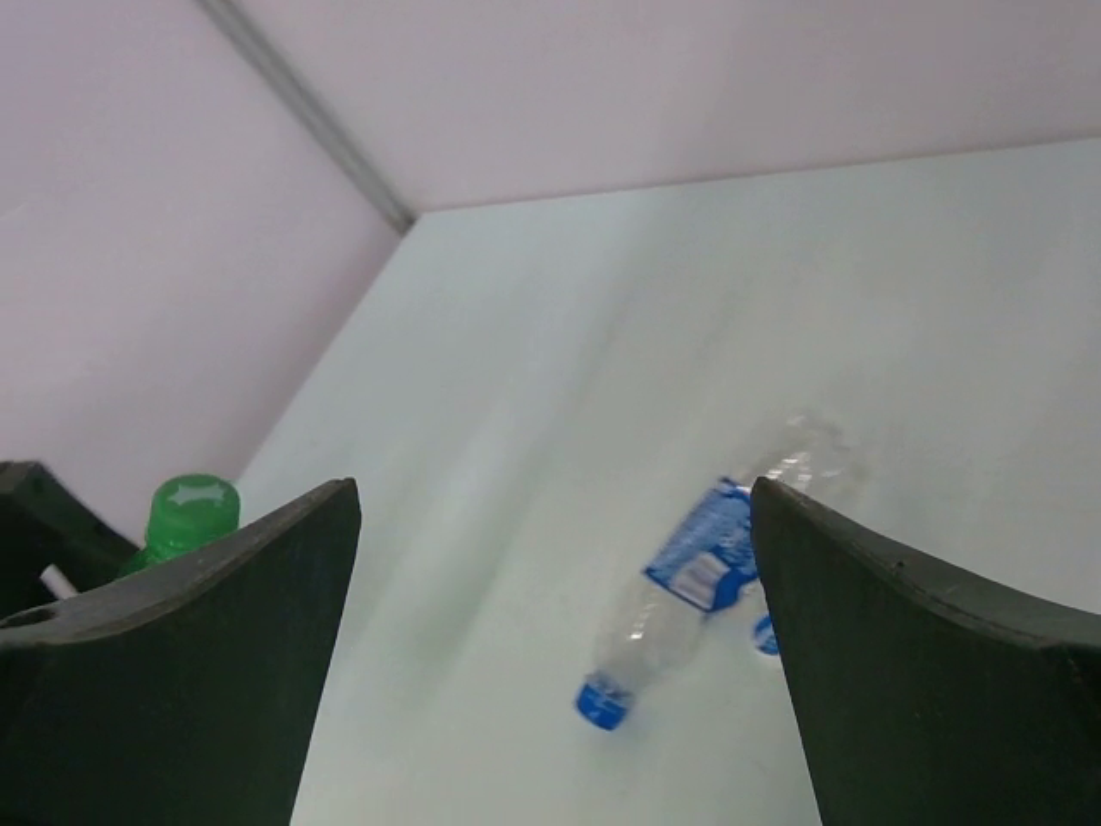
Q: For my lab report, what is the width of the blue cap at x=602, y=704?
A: About 31 millimetres.
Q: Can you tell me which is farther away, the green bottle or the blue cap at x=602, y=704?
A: The blue cap.
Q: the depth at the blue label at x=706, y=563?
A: About 396 millimetres.
